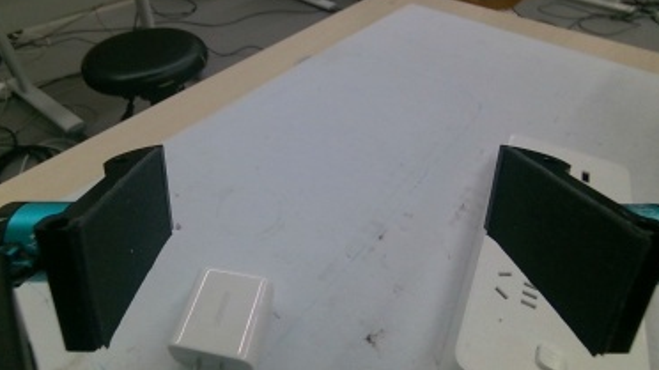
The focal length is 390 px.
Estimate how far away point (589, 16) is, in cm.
208.2
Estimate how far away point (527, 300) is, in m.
0.215
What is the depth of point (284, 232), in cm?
28.4
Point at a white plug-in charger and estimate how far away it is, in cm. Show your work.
Location: (217, 342)
Opposite edges: (185, 312), (262, 333)
Span in the image = √((262 − 185)² + (333 − 312)²) = 80 px
Real span ≈ 4.4 cm
Distance = focal length × real span ÷ span in the image = 390 × 4.4 ÷ 80 = 21.5 cm
